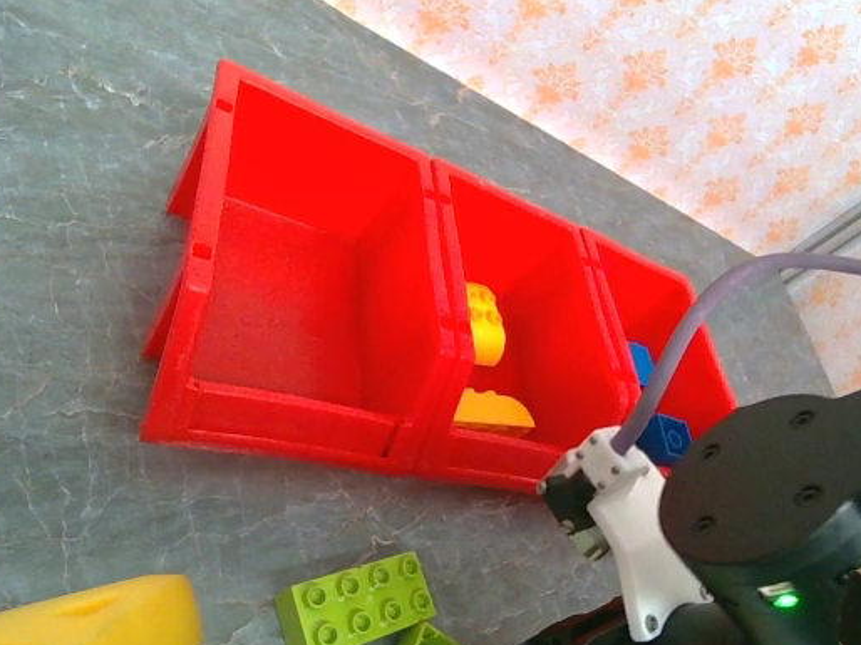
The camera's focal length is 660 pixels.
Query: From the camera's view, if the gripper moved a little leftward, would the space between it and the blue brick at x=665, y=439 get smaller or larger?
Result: larger
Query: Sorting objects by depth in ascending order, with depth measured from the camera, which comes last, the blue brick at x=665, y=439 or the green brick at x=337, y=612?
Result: the blue brick
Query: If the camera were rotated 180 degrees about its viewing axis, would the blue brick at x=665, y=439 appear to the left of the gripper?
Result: yes
